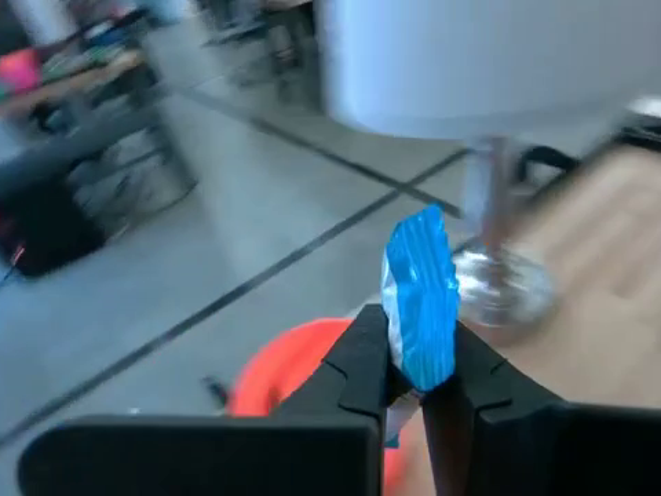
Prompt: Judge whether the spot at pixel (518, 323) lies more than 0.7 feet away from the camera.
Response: Yes

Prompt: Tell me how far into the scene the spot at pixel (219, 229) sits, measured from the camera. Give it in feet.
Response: The camera is 8.8 feet from the spot at pixel (219, 229).

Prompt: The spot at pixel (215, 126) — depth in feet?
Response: Somewhere near 13.5 feet.

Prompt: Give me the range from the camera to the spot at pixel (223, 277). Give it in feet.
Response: Approximately 7.5 feet.

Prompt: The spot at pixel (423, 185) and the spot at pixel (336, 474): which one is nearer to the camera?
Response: The closer one is the spot at pixel (336, 474).

